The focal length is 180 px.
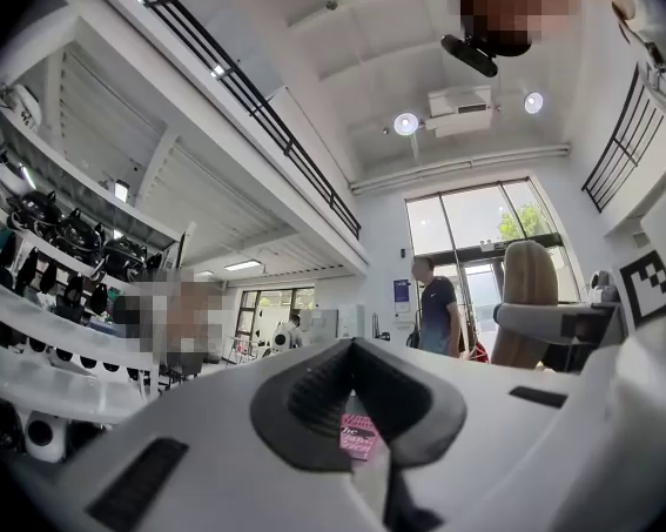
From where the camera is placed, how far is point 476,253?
3.028 m

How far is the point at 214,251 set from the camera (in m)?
3.623

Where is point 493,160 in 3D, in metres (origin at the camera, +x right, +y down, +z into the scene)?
(3.748, -2.457, 2.781)

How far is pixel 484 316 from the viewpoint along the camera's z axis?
2660 mm

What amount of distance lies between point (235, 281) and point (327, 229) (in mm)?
4376

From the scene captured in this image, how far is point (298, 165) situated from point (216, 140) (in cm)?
151.4

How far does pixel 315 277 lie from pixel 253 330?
253.2 centimetres

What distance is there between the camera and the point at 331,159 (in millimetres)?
3678

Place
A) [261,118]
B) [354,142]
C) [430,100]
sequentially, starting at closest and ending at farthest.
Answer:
[261,118], [430,100], [354,142]

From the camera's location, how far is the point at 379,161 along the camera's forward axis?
453.0 centimetres

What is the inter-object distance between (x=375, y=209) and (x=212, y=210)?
140.93 inches

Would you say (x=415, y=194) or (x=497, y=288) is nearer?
(x=497, y=288)

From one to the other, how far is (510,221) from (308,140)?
184.87 inches

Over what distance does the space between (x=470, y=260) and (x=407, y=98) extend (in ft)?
12.621

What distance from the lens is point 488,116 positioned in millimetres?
2188

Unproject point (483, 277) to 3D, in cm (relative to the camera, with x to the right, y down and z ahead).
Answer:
(301.1, 28.6, 287.9)

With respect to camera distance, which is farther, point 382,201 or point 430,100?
point 382,201

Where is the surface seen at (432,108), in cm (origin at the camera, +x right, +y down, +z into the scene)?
(198.8, -322.0, 250.3)

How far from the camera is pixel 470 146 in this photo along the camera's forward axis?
324.7 centimetres

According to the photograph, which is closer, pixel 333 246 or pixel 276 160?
pixel 276 160

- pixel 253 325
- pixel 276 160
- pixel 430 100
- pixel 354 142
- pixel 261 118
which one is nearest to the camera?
pixel 276 160

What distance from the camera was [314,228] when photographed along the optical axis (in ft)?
7.478

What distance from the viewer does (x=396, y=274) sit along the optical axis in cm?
351.5
